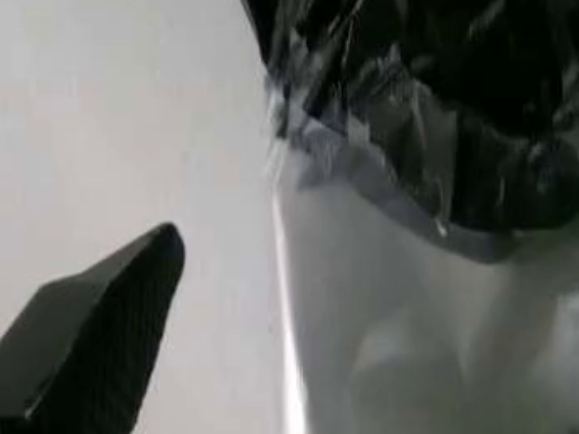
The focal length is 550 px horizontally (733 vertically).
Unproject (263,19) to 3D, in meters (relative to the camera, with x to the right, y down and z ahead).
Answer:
(-0.006, -0.039, 0.146)

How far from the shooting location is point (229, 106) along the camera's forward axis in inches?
8.11

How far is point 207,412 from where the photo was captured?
0.276 metres

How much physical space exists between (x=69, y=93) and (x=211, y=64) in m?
0.086

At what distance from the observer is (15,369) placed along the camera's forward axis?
0.277 feet

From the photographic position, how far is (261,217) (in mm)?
215

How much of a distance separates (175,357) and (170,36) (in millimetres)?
122

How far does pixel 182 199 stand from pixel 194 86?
1.58 inches

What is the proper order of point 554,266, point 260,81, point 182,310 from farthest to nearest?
1. point 182,310
2. point 260,81
3. point 554,266

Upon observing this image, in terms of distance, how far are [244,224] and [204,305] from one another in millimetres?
45

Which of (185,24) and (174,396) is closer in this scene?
(185,24)

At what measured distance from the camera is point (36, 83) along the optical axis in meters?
0.268

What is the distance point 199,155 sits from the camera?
223 mm

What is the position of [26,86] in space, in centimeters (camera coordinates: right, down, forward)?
(-12.3, -4.6, 27.2)

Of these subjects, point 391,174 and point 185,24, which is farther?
point 185,24

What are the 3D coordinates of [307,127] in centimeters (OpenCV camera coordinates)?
(0.5, -1.7, 14.1)

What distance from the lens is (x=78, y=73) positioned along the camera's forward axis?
24.8 centimetres

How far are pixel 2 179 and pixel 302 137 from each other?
230 millimetres

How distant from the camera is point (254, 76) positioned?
19.5 cm

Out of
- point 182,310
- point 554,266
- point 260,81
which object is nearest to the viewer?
point 554,266

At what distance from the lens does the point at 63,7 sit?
0.241 metres

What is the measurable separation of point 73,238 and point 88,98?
0.217 feet

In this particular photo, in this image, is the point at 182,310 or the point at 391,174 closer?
the point at 391,174
